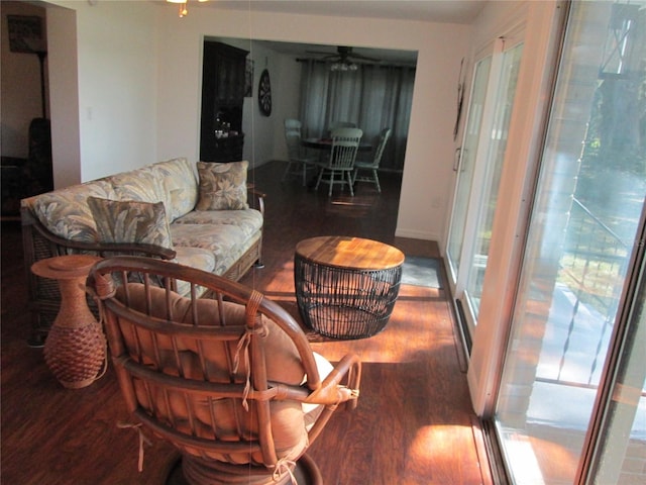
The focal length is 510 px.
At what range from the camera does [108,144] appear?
4.75 m

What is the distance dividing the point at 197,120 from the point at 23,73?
1.71 m

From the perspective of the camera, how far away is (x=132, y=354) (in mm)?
1409

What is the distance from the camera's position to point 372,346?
2992 millimetres

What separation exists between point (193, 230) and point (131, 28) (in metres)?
2.65

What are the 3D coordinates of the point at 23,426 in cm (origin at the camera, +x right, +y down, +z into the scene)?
(-120, 74, 203)

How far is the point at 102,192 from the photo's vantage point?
288 centimetres

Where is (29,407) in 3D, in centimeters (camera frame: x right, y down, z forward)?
(-125, 70, 215)

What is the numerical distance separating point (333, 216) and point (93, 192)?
364cm

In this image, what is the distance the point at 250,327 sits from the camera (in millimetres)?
1179

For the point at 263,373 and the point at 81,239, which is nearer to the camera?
the point at 263,373

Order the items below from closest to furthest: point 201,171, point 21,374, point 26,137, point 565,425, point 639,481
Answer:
point 639,481, point 565,425, point 21,374, point 201,171, point 26,137

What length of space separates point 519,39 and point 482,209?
1.13 metres

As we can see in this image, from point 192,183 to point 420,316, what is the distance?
6.60ft

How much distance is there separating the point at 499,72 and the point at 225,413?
2979 mm

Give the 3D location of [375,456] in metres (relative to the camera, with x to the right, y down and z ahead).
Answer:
(0.22, 0.87, 2.05)

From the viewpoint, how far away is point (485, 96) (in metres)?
3.64

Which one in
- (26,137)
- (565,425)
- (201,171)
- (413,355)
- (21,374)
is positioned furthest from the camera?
(26,137)

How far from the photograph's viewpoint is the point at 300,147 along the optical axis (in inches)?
350

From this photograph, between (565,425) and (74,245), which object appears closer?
(565,425)

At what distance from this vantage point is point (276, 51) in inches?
372

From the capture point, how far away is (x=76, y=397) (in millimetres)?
2256

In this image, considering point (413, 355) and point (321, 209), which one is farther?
point (321, 209)
